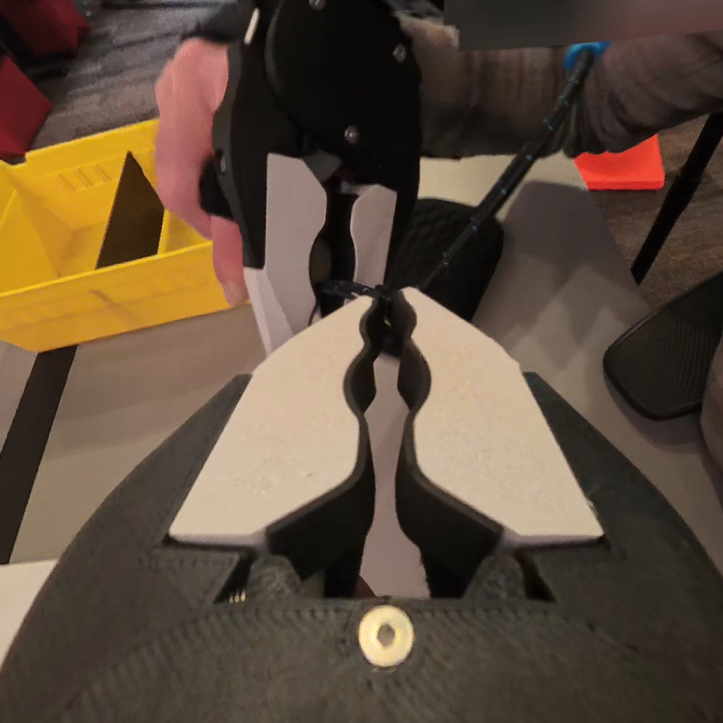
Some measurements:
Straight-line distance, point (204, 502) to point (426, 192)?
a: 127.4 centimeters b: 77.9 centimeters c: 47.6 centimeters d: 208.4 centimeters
c

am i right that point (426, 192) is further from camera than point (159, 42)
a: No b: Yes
a

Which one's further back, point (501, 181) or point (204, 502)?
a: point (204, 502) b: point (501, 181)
b

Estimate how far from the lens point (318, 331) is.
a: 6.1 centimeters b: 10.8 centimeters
b

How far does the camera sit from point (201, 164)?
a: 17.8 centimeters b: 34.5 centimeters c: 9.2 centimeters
a

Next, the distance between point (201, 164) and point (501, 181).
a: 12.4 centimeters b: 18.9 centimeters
a

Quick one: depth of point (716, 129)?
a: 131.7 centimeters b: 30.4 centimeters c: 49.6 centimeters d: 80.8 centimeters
c

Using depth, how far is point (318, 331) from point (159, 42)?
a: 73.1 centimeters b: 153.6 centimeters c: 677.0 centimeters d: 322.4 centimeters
d

